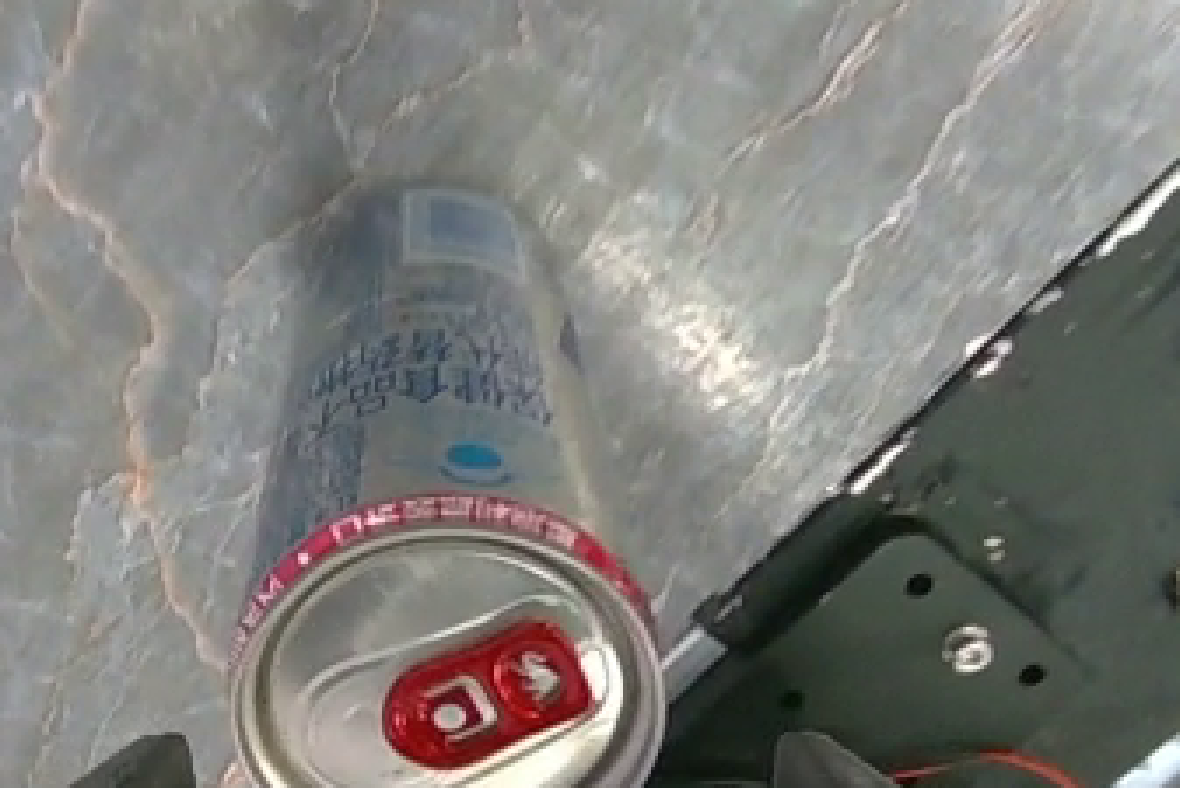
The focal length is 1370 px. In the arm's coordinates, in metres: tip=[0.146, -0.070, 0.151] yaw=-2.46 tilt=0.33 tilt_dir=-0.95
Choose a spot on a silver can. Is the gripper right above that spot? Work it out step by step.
Silver can: at (449, 670)
Where the gripper would land: (475, 690)
Error right in the picture ≈ -0.003 m
Error up in the picture ≈ 0.003 m
Picture right, in the arm's axes = (cos(yaw), sin(yaw)) = (cos(-2.46), sin(-2.46)) = (-0.777, -0.630)
Picture up, in the arm's axes = (-sin(yaw), cos(yaw)) = (0.630, -0.777)
Move = error right * picture right + error up * picture up = -0.003 * (-0.777, -0.630) + 0.003 * (0.630, -0.777) = (0.004, 0.000) m
Goal = tip + move = (0.146, -0.070) + (0.004, 0.000) = (0.150, -0.070) m
Distance to move = sqrt(0.004^2 + 0.000^2) = 0.004 m
Lined up (within 0.02 m)? 0.004 < 0.02, so yes
